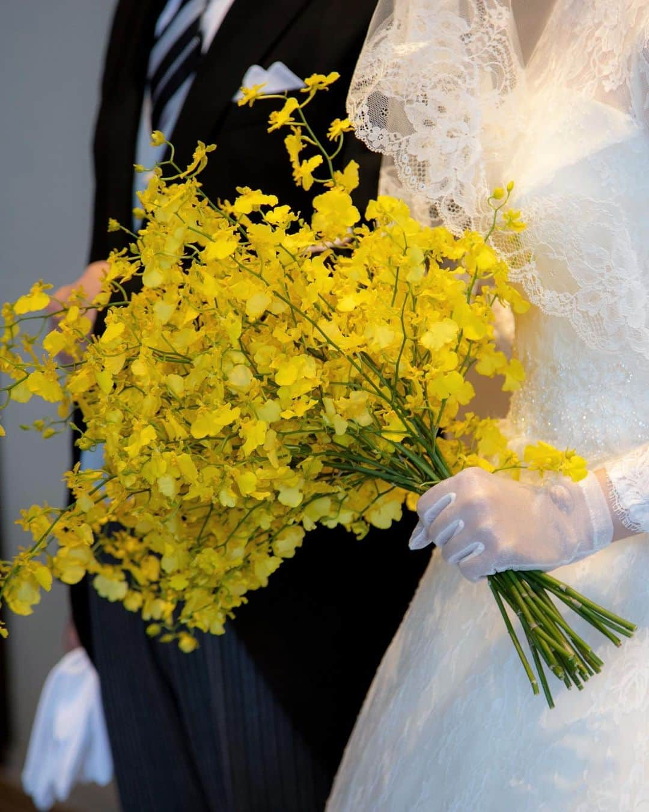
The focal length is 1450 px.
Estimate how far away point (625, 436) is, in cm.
120.5
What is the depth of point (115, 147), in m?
1.714
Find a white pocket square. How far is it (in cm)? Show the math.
Position in the image: (270, 79)
Edges: (241, 81), (298, 77)
Size in pixels = √((298 − 241)² + (81 − 77)²) = 57 px
Real size ≈ 6.0 cm
Depth = focal length × real size / size in pixels = 1450 × 6.0 / 57 = 152.6 cm
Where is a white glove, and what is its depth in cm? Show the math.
Position in the image: (512, 523)
Edges: (417, 523), (611, 521)
Size in pixels = √((611 − 417)² + (523 − 521)²) = 194 px
Real size ≈ 15.0 cm
Depth = focal length × real size / size in pixels = 1450 × 15.0 / 194 = 112.1 cm
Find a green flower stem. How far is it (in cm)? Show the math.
Position in the image: (514, 637)
Edges: (489, 578), (538, 692)
Size in pixels = √((538 − 489)² + (692 − 578)²) = 124 px
Real size ≈ 9.7 cm
Depth = focal length × real size / size in pixels = 1450 × 9.7 / 124 = 113.4 cm
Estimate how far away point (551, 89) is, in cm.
120.9
